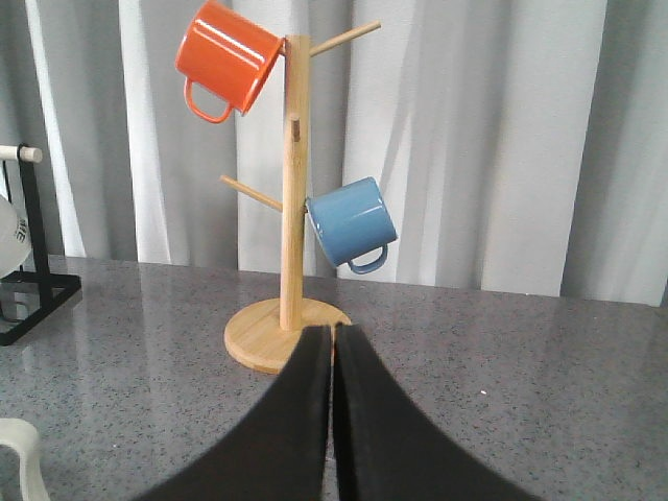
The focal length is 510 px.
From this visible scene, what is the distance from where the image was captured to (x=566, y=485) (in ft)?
1.200

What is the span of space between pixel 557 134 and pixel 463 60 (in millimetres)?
133

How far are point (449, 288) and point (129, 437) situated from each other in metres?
0.411

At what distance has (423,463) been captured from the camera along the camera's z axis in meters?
0.064

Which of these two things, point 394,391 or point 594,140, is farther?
point 594,140

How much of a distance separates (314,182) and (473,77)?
0.743 feet

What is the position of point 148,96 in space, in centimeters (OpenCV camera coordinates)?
(-22.4, -17.0, 61.1)

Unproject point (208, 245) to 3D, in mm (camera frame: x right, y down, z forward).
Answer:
(-178, 8, 703)

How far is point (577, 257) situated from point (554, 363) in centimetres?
19.1

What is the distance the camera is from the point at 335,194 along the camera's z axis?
473mm

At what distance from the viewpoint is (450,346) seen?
52.8 centimetres

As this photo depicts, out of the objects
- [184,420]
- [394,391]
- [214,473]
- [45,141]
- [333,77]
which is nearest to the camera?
[214,473]

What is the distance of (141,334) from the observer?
52.1 cm

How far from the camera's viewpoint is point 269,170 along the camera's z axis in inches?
25.87

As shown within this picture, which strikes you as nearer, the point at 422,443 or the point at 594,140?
the point at 422,443

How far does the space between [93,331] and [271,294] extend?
0.193 meters

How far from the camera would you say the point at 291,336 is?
1.660ft

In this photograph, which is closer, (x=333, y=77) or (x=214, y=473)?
(x=214, y=473)

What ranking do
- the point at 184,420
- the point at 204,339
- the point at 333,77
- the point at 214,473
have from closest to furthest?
the point at 214,473
the point at 184,420
the point at 204,339
the point at 333,77

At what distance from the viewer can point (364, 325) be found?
22.00 inches

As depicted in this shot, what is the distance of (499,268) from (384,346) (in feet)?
0.693

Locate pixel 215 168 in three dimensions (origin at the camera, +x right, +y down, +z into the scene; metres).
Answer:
(-0.161, -0.094, 0.675)

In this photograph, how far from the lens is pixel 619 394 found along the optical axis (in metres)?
0.469
